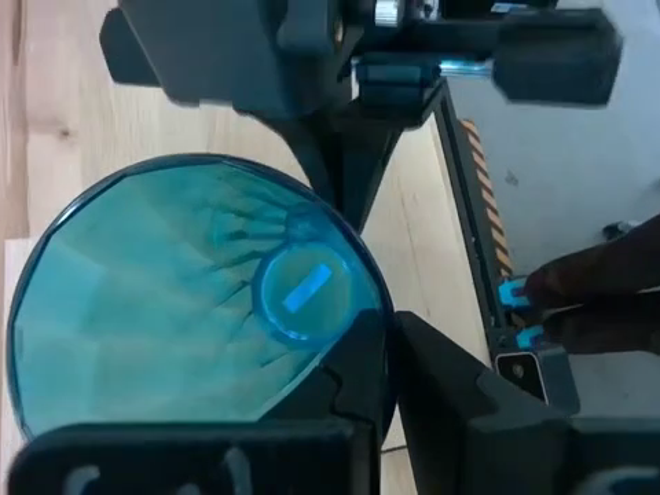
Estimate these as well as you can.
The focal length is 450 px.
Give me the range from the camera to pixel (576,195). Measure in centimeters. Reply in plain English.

Pixel (576,195) lies at roughly 137.4 centimetres from the camera.

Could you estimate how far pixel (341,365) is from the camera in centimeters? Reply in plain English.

In this image, the depth of pixel (341,365) is roughly 7.5 centimetres.

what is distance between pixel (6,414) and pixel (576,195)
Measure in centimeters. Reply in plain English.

Going straight from pixel (6,414) to pixel (576,195) covers 149.8 centimetres.

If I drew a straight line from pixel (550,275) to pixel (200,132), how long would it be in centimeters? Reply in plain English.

Straight-line distance, pixel (550,275) to pixel (200,132): 102.9 centimetres.

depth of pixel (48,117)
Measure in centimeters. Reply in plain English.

Pixel (48,117) appears at a camera distance of 31.4 centimetres.

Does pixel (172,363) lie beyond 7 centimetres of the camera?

yes

